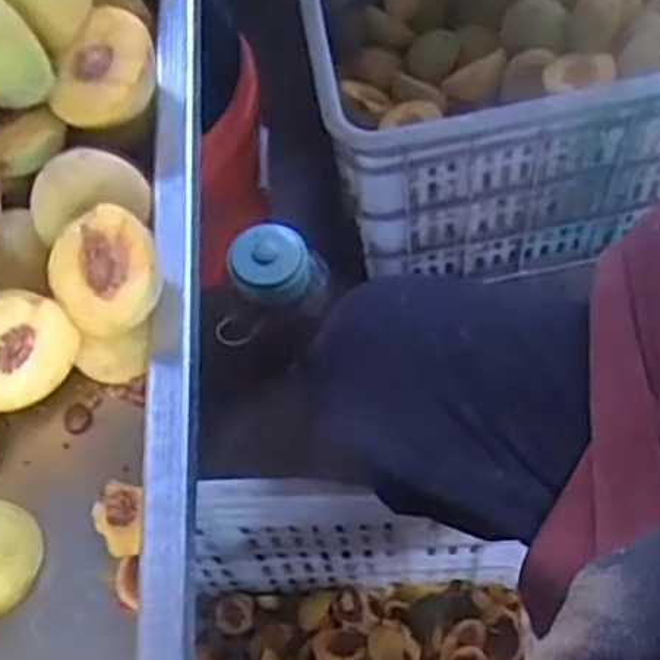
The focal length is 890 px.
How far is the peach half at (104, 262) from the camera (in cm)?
45.4
